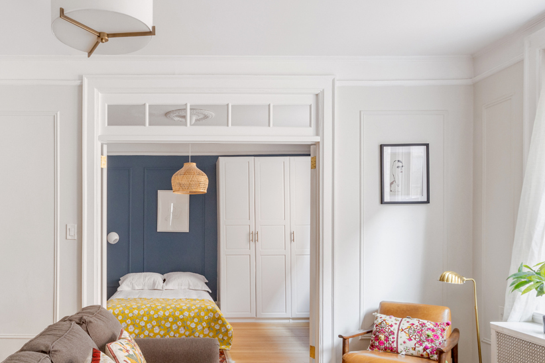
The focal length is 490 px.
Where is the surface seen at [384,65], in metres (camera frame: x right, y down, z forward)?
(0.82, -0.88, 4.14)

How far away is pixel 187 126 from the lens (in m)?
3.79

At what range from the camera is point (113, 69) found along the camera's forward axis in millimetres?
3729

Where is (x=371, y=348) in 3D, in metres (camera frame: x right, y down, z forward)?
(0.69, 1.21, 3.62)

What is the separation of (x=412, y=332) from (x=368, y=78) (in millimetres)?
1939

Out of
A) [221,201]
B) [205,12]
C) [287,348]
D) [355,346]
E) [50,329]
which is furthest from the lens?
[221,201]

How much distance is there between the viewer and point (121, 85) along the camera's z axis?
12.3 feet

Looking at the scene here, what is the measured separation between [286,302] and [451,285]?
113 inches

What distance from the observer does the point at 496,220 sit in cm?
392

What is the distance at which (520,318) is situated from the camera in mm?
3404

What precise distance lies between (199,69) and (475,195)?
235 centimetres

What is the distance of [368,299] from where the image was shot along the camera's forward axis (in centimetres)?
397

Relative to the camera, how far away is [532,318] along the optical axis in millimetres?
3435

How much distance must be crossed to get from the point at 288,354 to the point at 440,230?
1.90 meters

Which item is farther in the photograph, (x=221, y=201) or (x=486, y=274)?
(x=221, y=201)

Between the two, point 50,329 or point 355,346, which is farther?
point 355,346

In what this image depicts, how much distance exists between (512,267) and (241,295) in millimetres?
3611

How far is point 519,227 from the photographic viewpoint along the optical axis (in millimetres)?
3525

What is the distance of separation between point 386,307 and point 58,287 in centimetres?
252

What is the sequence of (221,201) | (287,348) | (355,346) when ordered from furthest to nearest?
(221,201), (287,348), (355,346)

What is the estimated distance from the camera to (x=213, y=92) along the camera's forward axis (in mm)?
3888

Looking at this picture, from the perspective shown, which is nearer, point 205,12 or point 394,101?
point 205,12

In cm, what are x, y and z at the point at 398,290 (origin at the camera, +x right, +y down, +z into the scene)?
(94, 87, 402)
